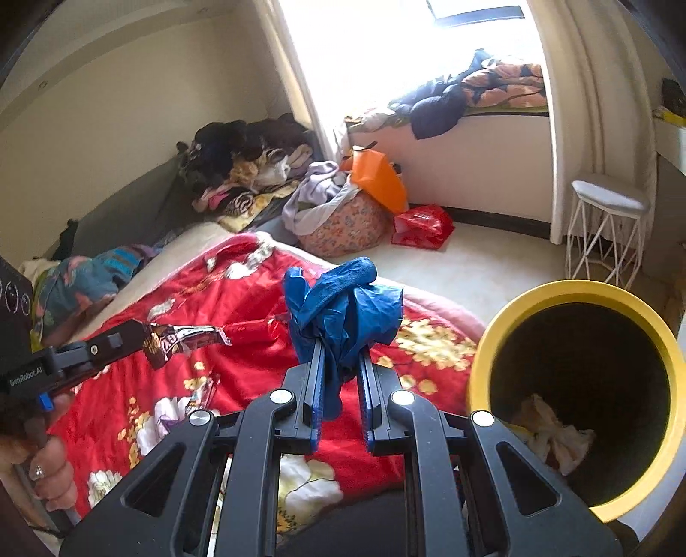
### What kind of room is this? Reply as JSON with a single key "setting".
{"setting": "bedroom"}

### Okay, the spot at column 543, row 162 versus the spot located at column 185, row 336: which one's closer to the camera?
the spot located at column 185, row 336

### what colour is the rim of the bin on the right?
The bin's rim is yellow.

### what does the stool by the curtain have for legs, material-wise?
Thin white metal rods, by the look of it

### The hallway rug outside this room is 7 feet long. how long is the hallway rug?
7 feet

